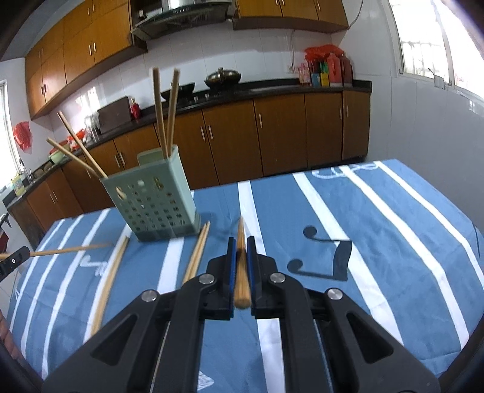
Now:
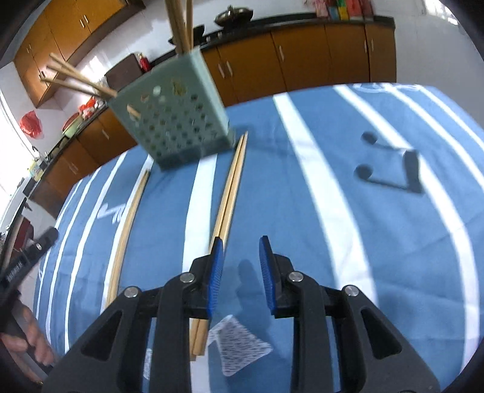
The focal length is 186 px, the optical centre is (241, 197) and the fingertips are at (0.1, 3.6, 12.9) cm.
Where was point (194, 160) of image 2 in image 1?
[166, 239]
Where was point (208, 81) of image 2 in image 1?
[182, 180]
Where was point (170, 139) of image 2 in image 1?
[148, 219]
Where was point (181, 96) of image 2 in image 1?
[159, 191]
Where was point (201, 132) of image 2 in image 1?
[173, 219]
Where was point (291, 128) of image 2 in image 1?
[245, 220]
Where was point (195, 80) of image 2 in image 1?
[171, 181]
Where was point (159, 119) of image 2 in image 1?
[140, 203]
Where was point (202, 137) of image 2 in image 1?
[173, 223]
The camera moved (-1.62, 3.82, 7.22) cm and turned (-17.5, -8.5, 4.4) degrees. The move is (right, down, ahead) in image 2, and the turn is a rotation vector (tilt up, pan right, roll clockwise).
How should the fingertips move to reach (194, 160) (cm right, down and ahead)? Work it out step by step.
Same point in image 1: (166, 239)
Lens distortion: too large to triangulate
Depth ≈ 26.9 cm
Right of the camera ≈ -6.9 cm
Down from the camera ≈ -5.5 cm
From the fingertips = (right, down, depth) - fingertips = (-6.9, -5.5, 26.9) - (0.1, 3.6, 12.9) = (-7.0, -9.1, 14.0) cm
Between the fingers? no
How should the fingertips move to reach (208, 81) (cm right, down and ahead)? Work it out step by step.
Same point in image 1: (182, 180)
Lens distortion: too large to triangulate
Depth ≈ 19.6 cm
Right of the camera ≈ -4.0 cm
Down from the camera ≈ -14.3 cm
From the fingertips = (right, down, depth) - fingertips = (-4.0, -14.3, 19.6) - (0.1, 3.6, 12.9) = (-4.1, -17.9, 6.7) cm
Between the fingers? no
